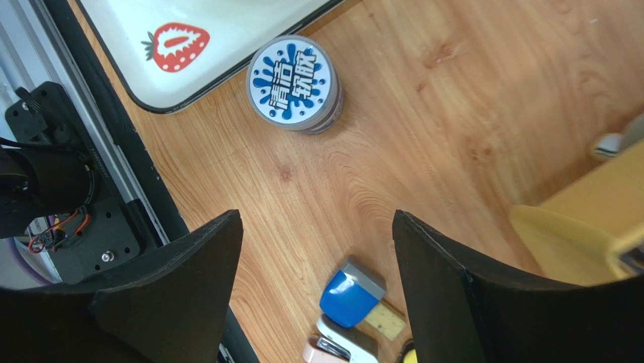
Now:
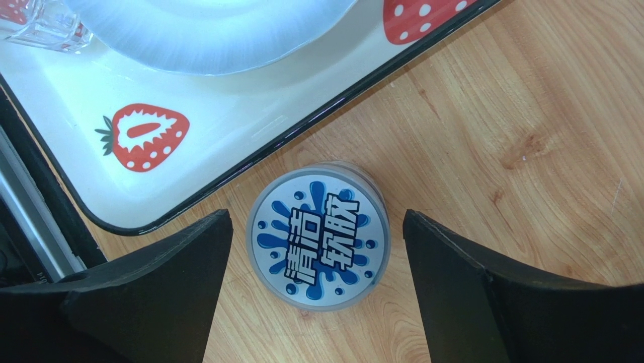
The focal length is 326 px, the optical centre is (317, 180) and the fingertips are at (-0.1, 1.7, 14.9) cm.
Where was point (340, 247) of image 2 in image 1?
[304, 84]
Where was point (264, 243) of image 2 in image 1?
[257, 84]
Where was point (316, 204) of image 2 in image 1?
[290, 58]
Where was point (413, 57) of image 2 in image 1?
out of view
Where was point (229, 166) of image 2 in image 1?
[235, 63]
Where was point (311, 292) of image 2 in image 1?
[284, 114]
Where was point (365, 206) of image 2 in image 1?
[319, 58]
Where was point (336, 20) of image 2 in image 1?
out of view
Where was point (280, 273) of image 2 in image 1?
[266, 103]
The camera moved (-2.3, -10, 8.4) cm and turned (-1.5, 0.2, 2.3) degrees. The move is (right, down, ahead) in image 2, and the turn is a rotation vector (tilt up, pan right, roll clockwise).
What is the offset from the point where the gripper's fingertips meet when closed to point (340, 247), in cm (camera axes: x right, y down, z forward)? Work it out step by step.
Same point in image 1: (304, 84)
Lens distortion: small
Corrected for the turn = (304, 84) rotated by (1.5, -0.2, -2.3) degrees = (299, 75)
Shift in y = 75 - 247 = -172 px
Pixels from centre = 75 - 180 = -105 px
Depth = (focal length · move down - pixels from centre · move ahead) / shift = (326 · (-10) - (-105) · 8.4) / (-172) = (-3260 - (-882)) / (-172) = -2378 / (-172) = 13.8 cm
Right of the camera = (x - centre x) · depth / focal length = (340 - 317) · 13.8 / 326 = 1.0 cm
Down from the camera = (y - centre y) · depth / focal length = (247 - 180) · 13.8 / 326 = 2.8 cm
From the fingertips = (right, down, depth) - fingertips = (1.0, 2.8, 13.8) - (-0.1, 1.7, 14.9) = (1.1, 1.1, -1.1) cm
Would closing now pinch that exact spot? yes
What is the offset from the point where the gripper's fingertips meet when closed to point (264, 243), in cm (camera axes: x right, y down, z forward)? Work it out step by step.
Same point in image 1: (257, 84)
Lens distortion: small
Corrected for the turn = (257, 84) rotated by (1.5, -0.2, -2.3) degrees = (251, 77)
Shift in y = 77 - 243 = -166 px
Pixels from centre = 77 - 180 = -103 px
Depth = (focal length · move down - pixels from centre · move ahead) / shift = (326 · (-10) - (-103) · 8.4) / (-166) = (-3260 - (-865.2)) / (-166) = -2394.8 / (-166) = 14.4 cm
Right of the camera = (x - centre x) · depth / focal length = (264 - 317) · 14.4 / 326 = -2.3 cm
Down from the camera = (y - centre y) · depth / focal length = (243 - 180) · 14.4 / 326 = 2.8 cm
From the fingertips = (right, down, depth) - fingertips = (-2.3, 2.8, 14.4) - (-0.1, 1.7, 14.9) = (-2.2, 1.1, -0.5) cm
Would closing now pinch that exact spot? maybe
